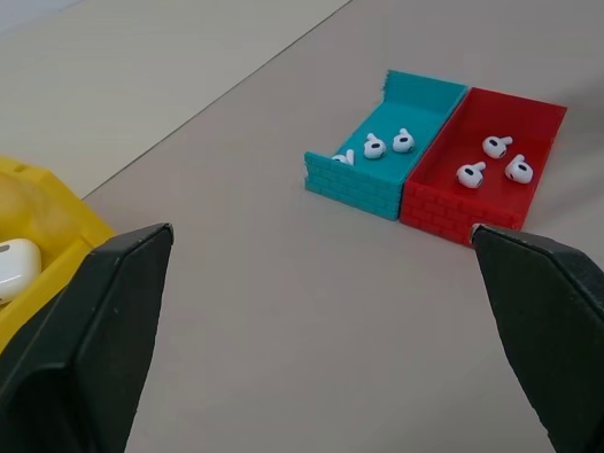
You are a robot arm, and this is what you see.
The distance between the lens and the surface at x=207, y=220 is 29.5 cm.
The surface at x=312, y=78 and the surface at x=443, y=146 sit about 16.3 cm from each other.
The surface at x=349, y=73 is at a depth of 44.3 cm.
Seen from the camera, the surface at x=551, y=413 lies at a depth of 7.7 cm.
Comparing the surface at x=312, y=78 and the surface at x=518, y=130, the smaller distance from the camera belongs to the surface at x=518, y=130.
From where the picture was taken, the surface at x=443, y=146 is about 33.5 cm away.
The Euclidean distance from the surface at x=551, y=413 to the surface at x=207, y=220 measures 24.4 cm.
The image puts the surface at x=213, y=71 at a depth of 46.1 cm.
